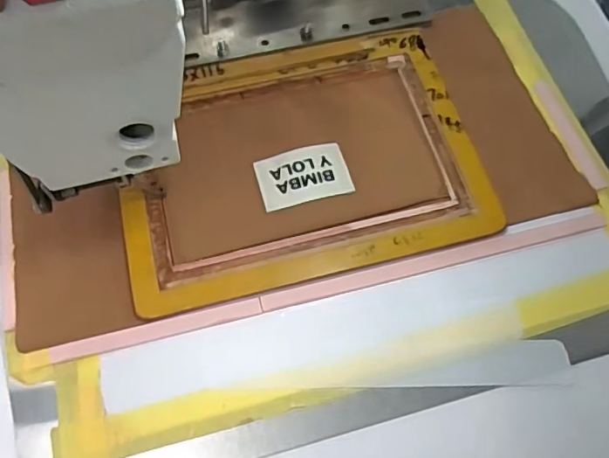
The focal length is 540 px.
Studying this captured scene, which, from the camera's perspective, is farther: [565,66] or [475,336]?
[565,66]

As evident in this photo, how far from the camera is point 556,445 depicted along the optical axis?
284mm

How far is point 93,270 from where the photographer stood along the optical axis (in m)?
0.316

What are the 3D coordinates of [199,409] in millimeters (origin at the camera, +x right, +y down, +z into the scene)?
(-57, 97, 290)

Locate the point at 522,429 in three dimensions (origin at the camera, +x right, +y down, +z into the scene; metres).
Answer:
(0.117, 0.108, 0.289)

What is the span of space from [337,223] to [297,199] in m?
0.030

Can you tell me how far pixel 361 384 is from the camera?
0.962 feet

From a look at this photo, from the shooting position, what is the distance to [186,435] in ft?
0.934

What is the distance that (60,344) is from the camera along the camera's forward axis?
30.0cm

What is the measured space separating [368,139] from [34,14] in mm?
235

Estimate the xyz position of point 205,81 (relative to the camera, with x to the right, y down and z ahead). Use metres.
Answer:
(-0.068, -0.102, 0.371)

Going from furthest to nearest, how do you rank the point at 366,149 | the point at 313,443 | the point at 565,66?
the point at 565,66 → the point at 366,149 → the point at 313,443

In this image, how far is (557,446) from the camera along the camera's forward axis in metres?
0.284

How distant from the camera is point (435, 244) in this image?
1.073ft

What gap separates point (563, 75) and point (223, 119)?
26.0 centimetres

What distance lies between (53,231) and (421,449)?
0.814ft

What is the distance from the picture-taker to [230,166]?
351 millimetres

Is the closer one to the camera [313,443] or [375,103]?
[313,443]

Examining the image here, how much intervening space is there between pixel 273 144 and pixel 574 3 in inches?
10.58

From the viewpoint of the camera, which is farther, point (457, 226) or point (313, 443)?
point (457, 226)

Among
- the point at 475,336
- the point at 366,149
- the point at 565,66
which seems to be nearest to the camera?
the point at 475,336

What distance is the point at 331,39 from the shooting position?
1.270 ft

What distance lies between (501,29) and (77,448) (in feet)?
1.314
